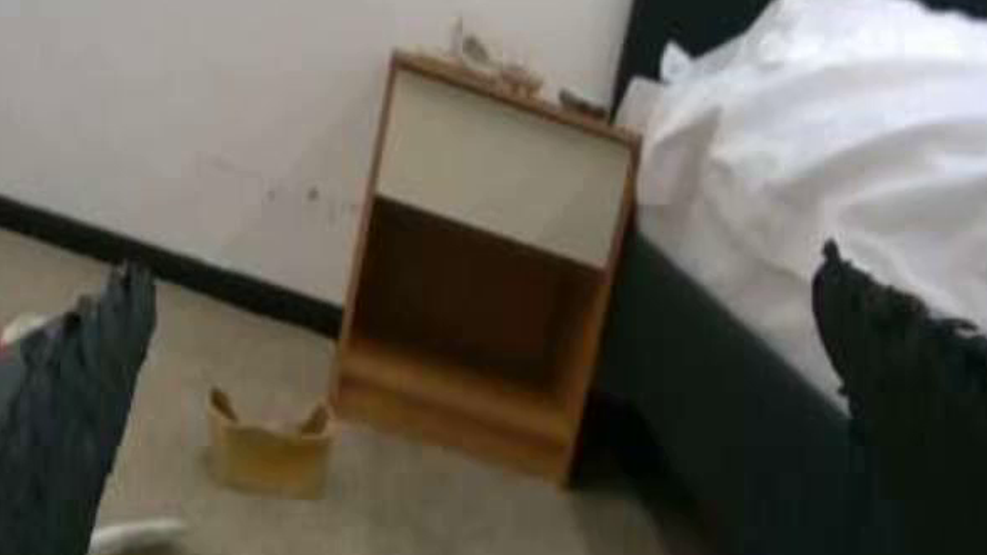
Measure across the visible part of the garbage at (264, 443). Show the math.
Actual size ≈ 15.1 cm
Endpoints: (209, 437), (329, 452)
Apparent size = √((329 - 209)² + (452 - 437)²) = 121 px
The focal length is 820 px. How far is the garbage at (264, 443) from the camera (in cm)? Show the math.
Distance from the camera = focal length × actual size / apparent size = 820 × 15.1 / 121 = 102.3 cm
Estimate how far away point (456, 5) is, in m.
1.500
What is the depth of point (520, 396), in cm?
138.8
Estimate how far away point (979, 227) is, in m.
0.550
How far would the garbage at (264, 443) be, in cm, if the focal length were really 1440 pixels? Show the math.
Distance from the camera = focal length × actual size / apparent size = 1440 × 15.1 / 121 = 179.7 cm
